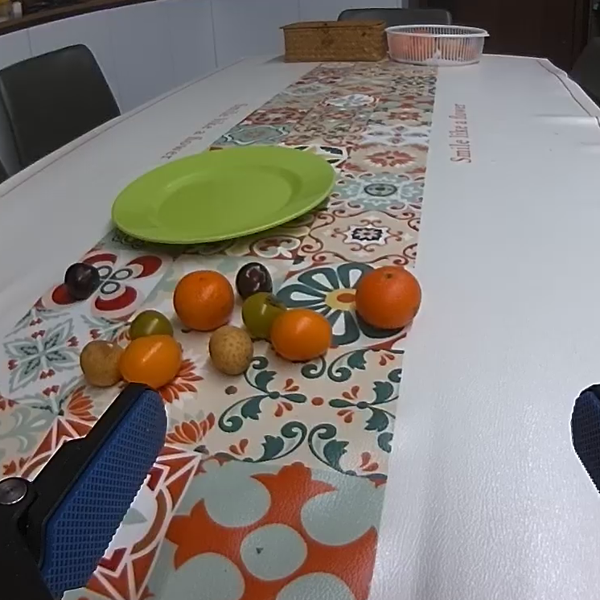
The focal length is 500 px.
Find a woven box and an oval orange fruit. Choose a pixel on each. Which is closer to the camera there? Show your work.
Woven box: at (310, 42), depth ~ 118.9 cm
Oval orange fruit: at (203, 296), depth ~ 29.3 cm
Comparison: 29.3 < 118.9
Answer: oval orange fruit
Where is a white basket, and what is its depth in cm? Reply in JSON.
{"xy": [426, 46], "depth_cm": 113.4}
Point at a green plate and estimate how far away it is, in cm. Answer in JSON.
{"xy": [221, 195], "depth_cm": 48.1}
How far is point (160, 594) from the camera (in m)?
0.152
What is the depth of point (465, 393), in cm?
25.7
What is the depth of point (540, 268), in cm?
36.2
